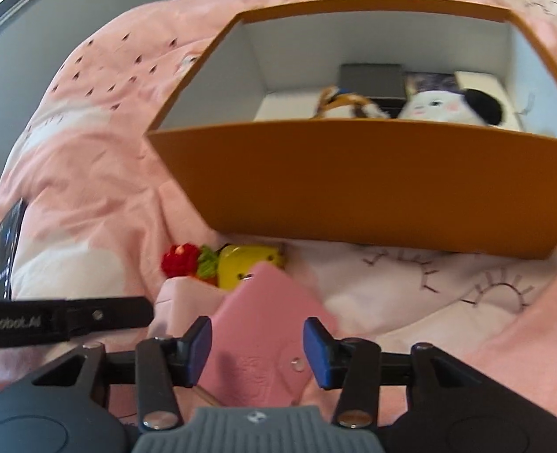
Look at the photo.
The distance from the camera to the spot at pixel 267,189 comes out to 222 mm.
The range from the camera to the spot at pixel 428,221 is 206 mm.
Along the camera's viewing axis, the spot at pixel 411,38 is 291 mm out.
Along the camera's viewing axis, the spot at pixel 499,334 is 191 mm out.
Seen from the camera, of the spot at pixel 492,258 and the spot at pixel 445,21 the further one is the spot at pixel 445,21.
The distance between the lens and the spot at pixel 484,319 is 204 mm.
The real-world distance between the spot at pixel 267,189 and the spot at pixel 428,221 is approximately 111 mm.
